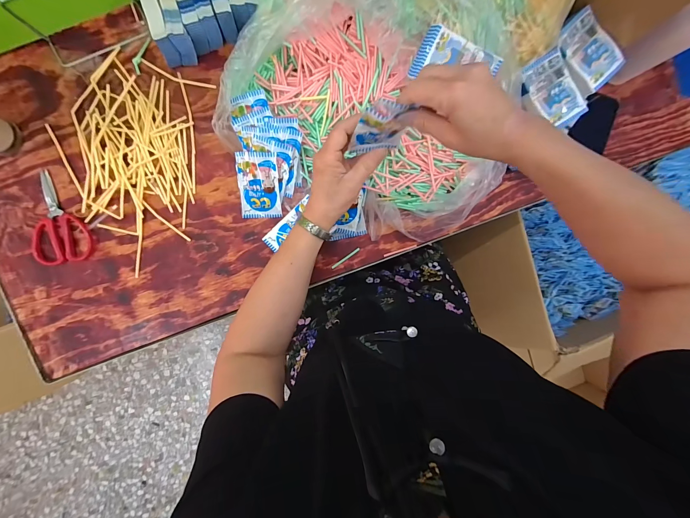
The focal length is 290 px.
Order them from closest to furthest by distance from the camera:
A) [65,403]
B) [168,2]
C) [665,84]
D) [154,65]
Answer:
[168,2], [154,65], [665,84], [65,403]

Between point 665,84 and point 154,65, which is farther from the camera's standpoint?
point 665,84

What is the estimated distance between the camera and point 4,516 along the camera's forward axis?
3.543 feet

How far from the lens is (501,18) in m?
0.404

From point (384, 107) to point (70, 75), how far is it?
1.673 feet

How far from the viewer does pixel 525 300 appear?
0.674m

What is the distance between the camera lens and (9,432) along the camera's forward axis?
105.1cm

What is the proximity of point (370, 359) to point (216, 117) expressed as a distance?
392 mm

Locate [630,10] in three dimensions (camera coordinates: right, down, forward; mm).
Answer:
(417, -362, 429)

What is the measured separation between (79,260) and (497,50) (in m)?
0.711

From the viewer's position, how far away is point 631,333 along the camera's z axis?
0.258 m

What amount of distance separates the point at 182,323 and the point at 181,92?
14.90 inches

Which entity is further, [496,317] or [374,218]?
[496,317]

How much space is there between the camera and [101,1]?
522mm

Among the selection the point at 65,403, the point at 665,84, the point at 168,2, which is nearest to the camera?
the point at 168,2

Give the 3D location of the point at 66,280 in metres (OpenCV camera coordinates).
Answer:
(-0.448, 0.035, 0.473)

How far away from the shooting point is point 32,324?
47.1 cm

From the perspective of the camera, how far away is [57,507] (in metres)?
1.093

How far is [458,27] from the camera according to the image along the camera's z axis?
16.21 inches

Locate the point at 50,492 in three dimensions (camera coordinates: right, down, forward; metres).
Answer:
(-1.081, 0.858, 1.079)

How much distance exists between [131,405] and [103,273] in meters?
0.885

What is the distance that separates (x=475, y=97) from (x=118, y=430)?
4.877 feet

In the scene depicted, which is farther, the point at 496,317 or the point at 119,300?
the point at 496,317
